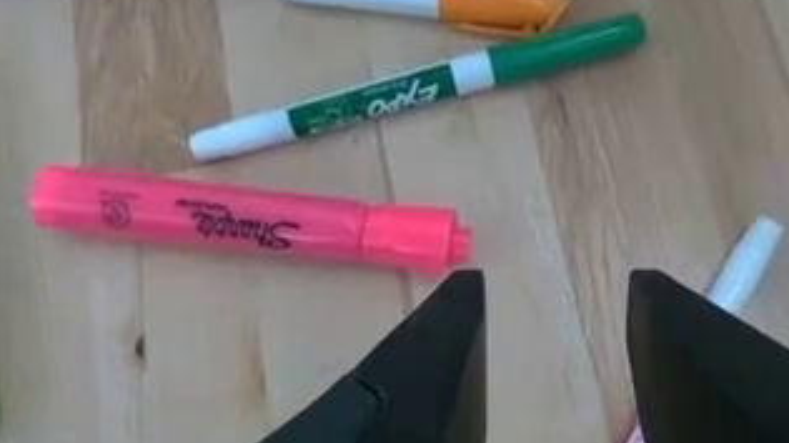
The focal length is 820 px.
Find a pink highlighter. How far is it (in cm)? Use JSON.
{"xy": [106, 203], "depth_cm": 22.2}
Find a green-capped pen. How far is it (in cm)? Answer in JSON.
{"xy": [539, 56], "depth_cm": 23.6}
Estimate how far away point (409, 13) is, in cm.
24.8
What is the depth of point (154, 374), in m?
0.22
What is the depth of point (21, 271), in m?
0.23
